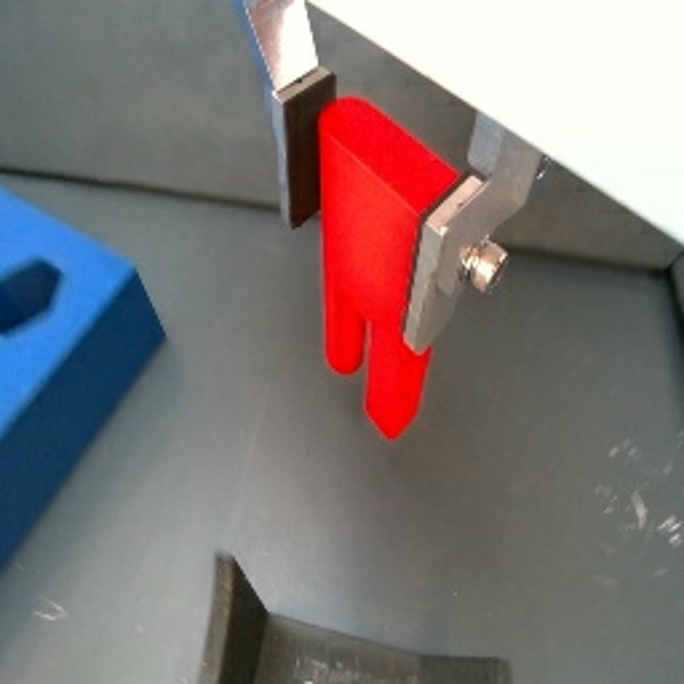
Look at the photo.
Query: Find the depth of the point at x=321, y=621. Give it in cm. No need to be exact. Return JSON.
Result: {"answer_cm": 20}
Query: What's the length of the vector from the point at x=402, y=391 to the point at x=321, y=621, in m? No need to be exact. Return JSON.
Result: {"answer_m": 0.09}
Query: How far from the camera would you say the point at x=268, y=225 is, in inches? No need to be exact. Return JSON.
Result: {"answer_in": 13}
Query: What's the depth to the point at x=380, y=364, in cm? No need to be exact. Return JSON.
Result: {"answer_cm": 17}
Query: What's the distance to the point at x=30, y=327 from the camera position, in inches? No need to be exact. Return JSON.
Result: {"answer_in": 9}
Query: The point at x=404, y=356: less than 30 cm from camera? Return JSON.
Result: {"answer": true}
